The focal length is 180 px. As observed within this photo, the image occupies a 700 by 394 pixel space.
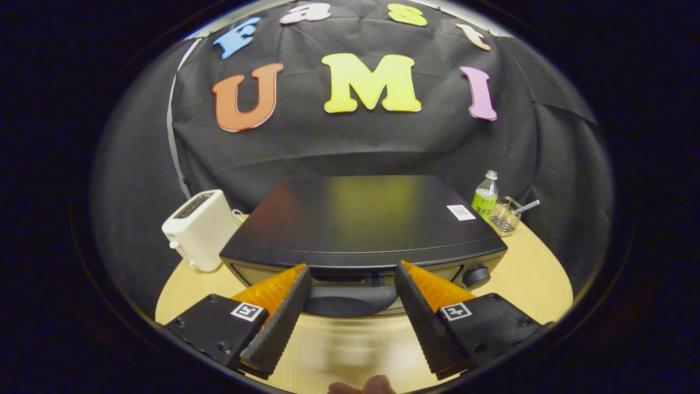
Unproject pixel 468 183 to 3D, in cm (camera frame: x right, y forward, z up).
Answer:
(49.3, 64.4, 8.0)

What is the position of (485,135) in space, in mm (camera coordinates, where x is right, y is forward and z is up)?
(553, 541, 313)

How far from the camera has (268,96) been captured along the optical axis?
450mm

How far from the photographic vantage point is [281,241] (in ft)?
0.55

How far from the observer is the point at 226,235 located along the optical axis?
38.7 cm

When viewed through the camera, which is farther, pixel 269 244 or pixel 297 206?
pixel 297 206

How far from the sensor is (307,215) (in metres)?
0.21

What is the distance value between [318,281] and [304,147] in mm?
522

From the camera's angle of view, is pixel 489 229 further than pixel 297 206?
No

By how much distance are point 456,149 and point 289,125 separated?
2.066 ft

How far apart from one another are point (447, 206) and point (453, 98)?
58.3 cm

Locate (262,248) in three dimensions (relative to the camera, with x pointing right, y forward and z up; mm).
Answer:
(-95, 157, -58)

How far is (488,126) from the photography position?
51.8 centimetres

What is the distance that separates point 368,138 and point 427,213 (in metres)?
0.44

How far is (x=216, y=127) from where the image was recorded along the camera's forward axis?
456 mm

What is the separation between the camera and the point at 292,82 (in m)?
0.44

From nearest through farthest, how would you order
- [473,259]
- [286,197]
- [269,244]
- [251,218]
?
[473,259] < [269,244] < [251,218] < [286,197]

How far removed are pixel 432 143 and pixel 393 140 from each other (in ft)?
0.49

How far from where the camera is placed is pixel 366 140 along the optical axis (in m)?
0.57

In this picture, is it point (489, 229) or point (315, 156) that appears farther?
point (315, 156)

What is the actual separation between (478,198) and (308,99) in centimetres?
62.3

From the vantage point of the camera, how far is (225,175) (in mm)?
547

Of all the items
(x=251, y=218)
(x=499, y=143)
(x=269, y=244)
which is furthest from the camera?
(x=499, y=143)
